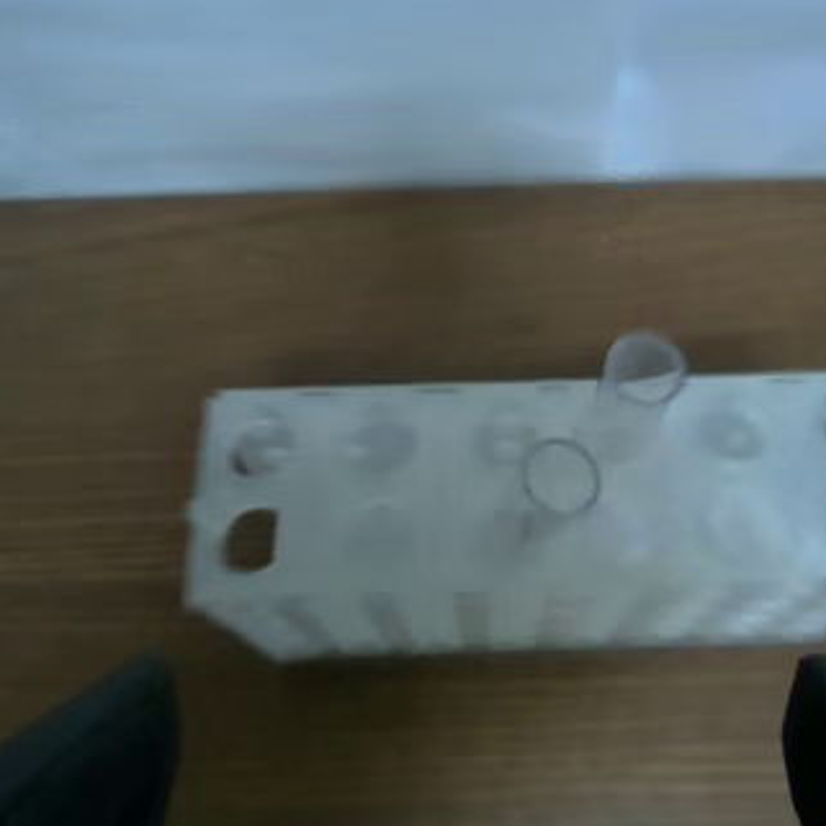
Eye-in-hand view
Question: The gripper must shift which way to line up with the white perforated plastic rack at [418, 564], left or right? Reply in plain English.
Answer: For alignment with the white perforated plastic rack at [418, 564], the direction of travel is left.

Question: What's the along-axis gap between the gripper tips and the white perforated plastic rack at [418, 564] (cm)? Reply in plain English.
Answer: Only counting the approach direction, the white perforated plastic rack at [418, 564] is forward of the fingertip plane by 8.9 cm.

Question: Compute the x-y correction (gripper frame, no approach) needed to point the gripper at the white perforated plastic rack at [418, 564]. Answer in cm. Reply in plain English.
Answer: Aligning the claw with the white perforated plastic rack at [418, 564] in the gripper frame takes 1.7 cm to the left and 4.9 cm down.

